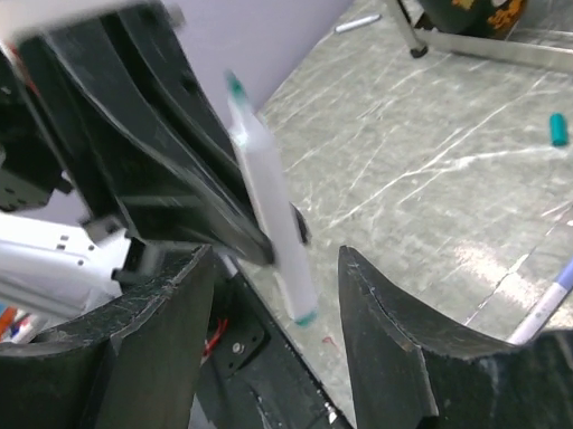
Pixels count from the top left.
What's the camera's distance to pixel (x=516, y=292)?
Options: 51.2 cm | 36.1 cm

36.1 cm

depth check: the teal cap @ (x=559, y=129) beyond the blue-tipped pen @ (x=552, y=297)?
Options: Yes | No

Yes

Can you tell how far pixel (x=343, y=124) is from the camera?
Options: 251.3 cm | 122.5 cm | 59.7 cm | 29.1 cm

59.7 cm

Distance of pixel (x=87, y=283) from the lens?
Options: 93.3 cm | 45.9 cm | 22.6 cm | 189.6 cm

45.9 cm

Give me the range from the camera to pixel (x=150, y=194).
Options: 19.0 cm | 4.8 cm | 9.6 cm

19.0 cm

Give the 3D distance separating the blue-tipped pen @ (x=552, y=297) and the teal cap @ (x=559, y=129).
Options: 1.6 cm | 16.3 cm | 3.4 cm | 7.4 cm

16.3 cm

